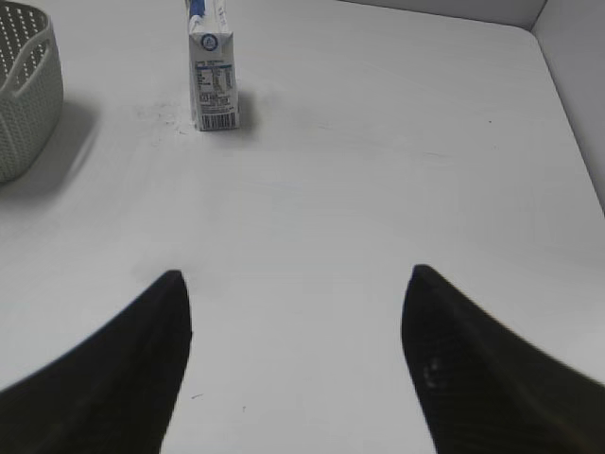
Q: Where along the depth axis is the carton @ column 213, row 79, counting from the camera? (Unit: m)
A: 0.410 m.
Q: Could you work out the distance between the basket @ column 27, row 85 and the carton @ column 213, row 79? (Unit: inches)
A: 5.6 in.
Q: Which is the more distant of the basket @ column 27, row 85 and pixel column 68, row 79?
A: Pixel column 68, row 79.
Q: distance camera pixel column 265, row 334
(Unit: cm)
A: 32.0 cm.
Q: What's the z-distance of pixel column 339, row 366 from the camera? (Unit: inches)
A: 12.2 in.
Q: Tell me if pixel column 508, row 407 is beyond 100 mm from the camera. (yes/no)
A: No.
